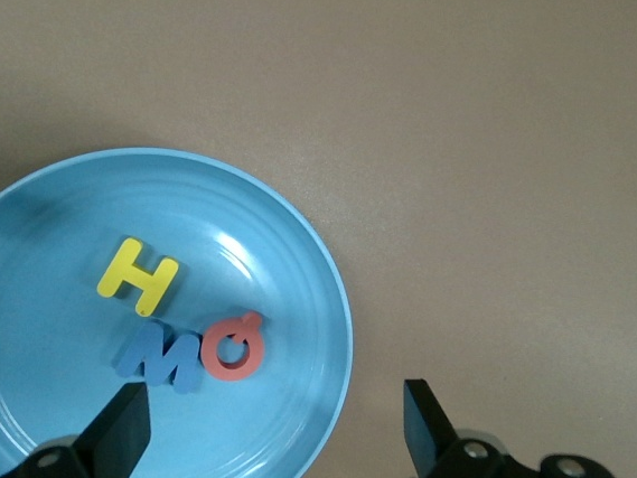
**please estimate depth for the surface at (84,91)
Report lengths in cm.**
It's 20.5 cm away.

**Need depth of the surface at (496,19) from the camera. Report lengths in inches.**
Maybe 10.0 in.

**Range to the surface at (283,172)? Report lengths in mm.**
About 233 mm.

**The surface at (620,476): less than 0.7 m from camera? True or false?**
True.

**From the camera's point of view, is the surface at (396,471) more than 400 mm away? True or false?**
False.

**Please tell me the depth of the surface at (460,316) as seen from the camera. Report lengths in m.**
It's about 0.268 m away.

